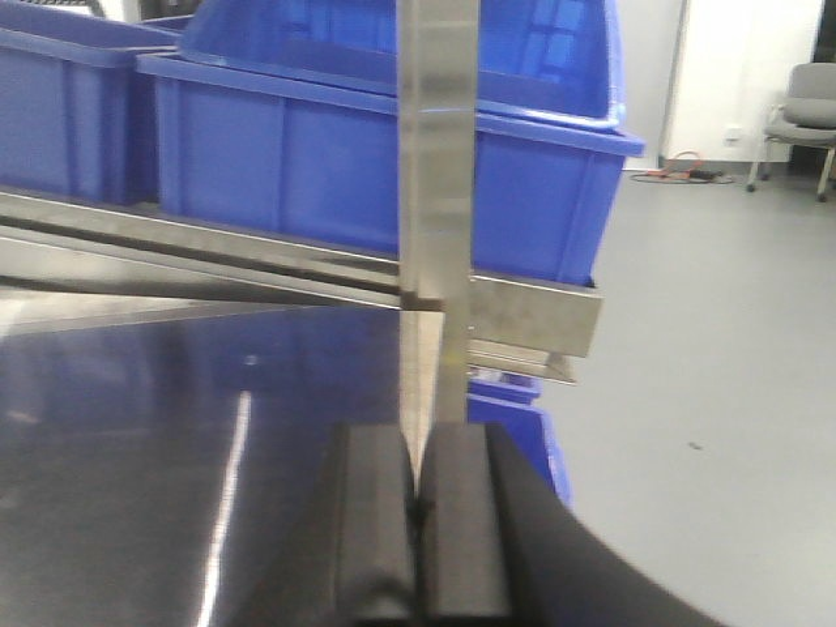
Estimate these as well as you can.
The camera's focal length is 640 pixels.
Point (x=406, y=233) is 6.4 centimeters above the tabletop.
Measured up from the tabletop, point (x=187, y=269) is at 1.9 centimeters.
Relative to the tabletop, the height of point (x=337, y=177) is 9.4 centimeters.
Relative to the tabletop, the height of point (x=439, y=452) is 16.6 centimeters.
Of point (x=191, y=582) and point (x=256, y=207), point (x=256, y=207) is higher.
